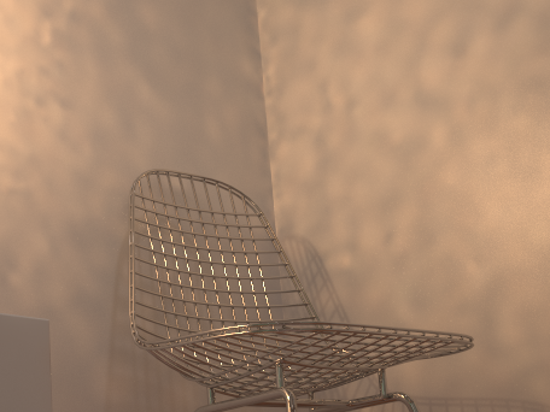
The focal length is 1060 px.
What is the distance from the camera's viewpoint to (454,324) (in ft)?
6.98

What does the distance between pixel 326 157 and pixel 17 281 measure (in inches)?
32.8

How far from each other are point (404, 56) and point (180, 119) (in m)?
0.50

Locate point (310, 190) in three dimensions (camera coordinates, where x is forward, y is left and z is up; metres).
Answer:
(2.43, -0.08, 0.03)

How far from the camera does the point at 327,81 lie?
2461mm

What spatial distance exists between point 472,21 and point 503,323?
25.0 inches

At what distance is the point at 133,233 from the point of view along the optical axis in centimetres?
197

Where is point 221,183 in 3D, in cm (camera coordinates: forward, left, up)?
(224, 11, 5)

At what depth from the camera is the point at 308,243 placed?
2.41 m

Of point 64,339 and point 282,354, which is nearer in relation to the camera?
point 282,354

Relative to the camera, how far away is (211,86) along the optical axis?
2.43 metres

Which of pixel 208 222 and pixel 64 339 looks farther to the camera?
pixel 208 222

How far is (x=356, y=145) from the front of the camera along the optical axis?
2.37m

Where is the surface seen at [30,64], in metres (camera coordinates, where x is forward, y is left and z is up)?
(2.02, 0.46, 0.26)

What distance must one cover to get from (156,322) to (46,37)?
0.60 meters

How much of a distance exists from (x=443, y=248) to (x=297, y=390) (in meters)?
0.47

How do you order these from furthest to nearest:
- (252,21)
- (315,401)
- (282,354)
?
(252,21)
(315,401)
(282,354)

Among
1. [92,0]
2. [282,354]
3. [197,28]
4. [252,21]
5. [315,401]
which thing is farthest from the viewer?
[252,21]

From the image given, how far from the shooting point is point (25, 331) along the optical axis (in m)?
1.28

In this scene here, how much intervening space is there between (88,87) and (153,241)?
0.33 metres

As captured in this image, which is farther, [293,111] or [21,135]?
[293,111]

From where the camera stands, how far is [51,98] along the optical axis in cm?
204

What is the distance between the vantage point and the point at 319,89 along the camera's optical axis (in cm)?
247
